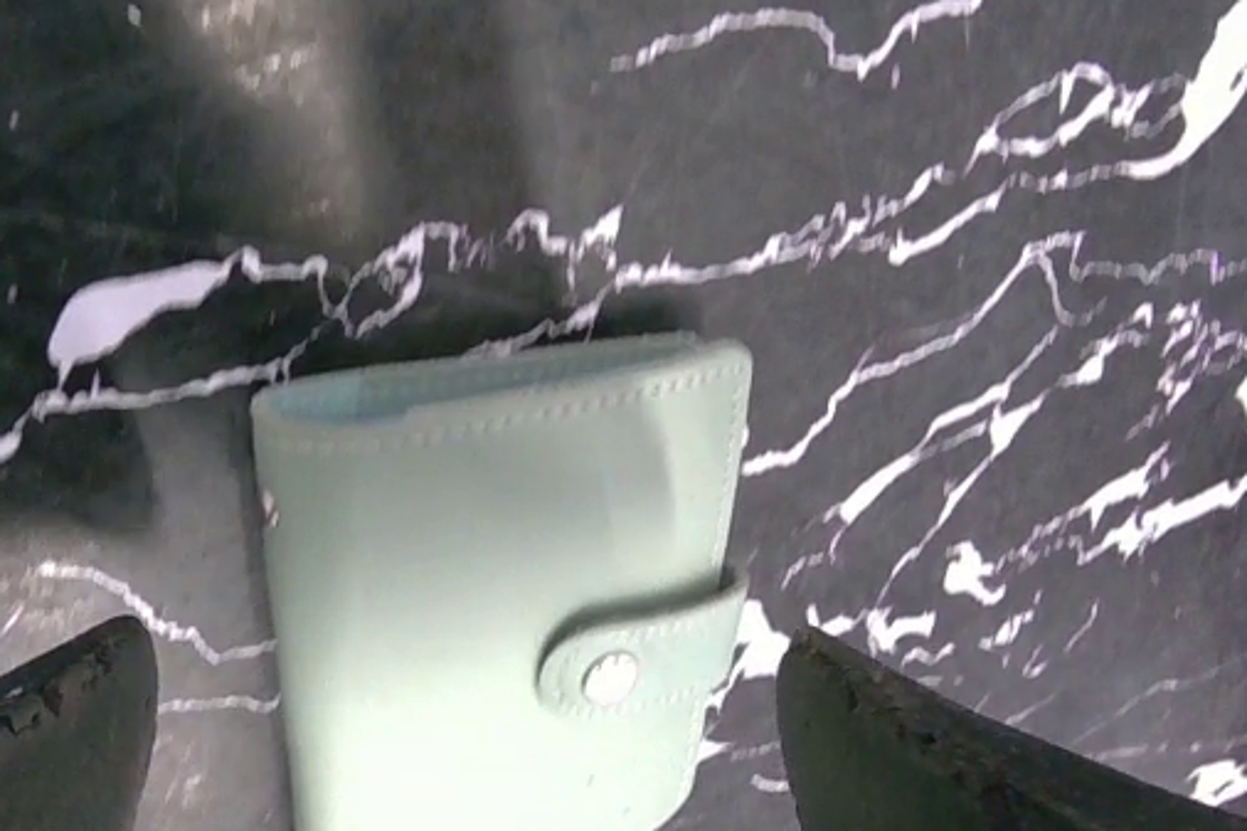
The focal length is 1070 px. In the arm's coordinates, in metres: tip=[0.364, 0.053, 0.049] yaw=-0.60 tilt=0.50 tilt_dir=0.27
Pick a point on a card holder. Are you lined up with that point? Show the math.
Card holder: at (494, 489)
Spot straight below the gripper: (430, 591)
Gap right in the picture ~ 0.010 m
Gap up in the picture ~ 0.016 m
Picture right, in the arm's axes = (cos(yaw), sin(yaw)) = (cos(-0.60), sin(-0.60)) = (0.825, -0.565)
Picture up, in the arm's axes = (-sin(yaw), cos(yaw)) = (0.565, 0.825)
Move = gap right * picture right + gap up * picture up = 0.010 * (0.825, -0.565) + 0.016 * (0.565, 0.825) = (0.017, 0.008) m
Goal = tip + move = (0.364, 0.053) + (0.017, 0.008) = (0.381, 0.061) m
Length of the move = sqrt(0.017**2 + 0.008**2) = 0.019 m
Lined up (within 0.02 m)? 0.019 < 0.02, so yes
